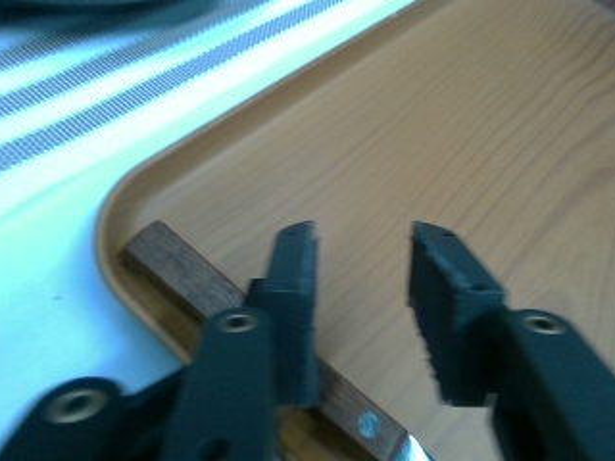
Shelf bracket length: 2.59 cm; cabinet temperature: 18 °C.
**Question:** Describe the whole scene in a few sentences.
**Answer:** Two dark gripper fingers reach over a light brown wooden tray with a raised, rounded rim. A dark wooden handle with a round metal rivet lies along the edge of the tray, with a bit of shiny metal at its end. Beside the tray is a pale bluish surface with grey stripes.

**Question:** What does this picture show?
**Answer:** It shows a robot gripper above a wooden tray that holds an object with a dark wooden handle.

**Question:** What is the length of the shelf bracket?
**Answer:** The shelf bracket is 2.59 cm long.

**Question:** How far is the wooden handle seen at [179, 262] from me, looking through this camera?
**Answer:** 13.1 centimetres.

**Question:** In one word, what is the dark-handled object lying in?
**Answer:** Tray

